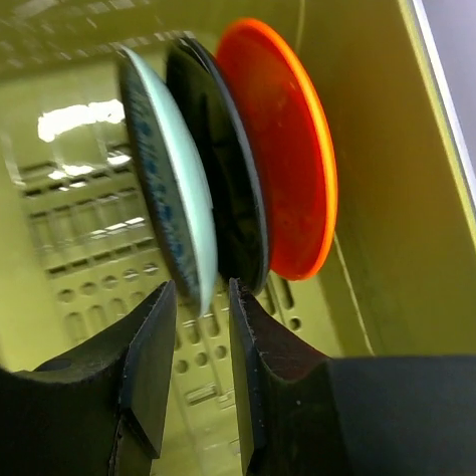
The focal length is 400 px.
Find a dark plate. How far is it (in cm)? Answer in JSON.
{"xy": [229, 195], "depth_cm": 18.4}
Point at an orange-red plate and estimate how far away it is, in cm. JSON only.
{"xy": [289, 145], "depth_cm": 19.1}
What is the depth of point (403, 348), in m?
0.251
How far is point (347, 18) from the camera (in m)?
0.205
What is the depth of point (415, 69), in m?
0.178
